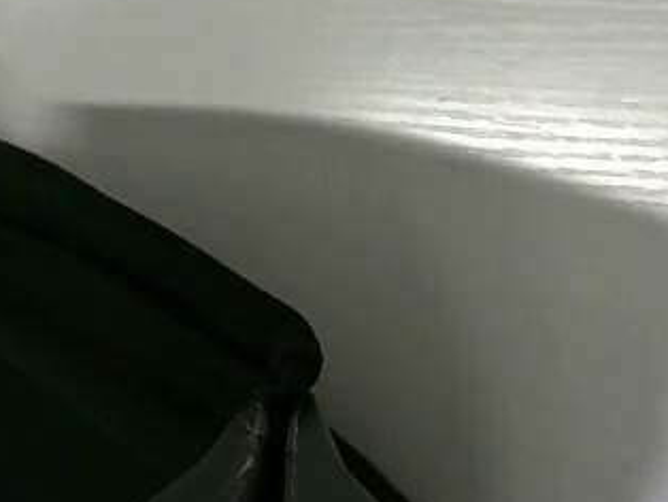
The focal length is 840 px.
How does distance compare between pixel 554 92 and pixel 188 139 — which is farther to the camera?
pixel 188 139

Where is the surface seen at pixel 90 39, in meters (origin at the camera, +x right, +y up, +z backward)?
(-0.103, 0.089, -0.354)

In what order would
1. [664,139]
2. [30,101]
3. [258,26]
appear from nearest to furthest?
[664,139], [258,26], [30,101]

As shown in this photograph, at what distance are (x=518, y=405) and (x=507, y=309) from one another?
31 mm

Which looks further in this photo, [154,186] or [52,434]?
[52,434]

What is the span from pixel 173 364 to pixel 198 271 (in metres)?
0.03

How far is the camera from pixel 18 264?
269 millimetres

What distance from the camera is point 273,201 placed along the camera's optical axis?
1.012ft

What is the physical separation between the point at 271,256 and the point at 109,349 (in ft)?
0.27

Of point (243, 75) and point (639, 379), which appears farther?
point (243, 75)

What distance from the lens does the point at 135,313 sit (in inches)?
9.43

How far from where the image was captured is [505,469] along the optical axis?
0.873ft

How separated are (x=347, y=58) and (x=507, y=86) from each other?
0.06 m

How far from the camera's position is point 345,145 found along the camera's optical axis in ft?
0.94

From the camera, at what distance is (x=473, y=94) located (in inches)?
10.17

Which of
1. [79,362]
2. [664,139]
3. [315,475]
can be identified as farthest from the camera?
[79,362]

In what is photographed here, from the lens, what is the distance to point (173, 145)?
33.4cm

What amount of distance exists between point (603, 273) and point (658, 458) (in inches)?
2.19

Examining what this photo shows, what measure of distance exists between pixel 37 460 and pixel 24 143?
0.15 meters

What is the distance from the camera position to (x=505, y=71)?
25.2 cm

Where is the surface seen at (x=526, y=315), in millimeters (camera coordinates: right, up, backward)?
(59, -20, -256)

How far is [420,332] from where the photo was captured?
27.9 centimetres

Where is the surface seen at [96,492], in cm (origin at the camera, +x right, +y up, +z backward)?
(-10.9, -11.1, -37.4)
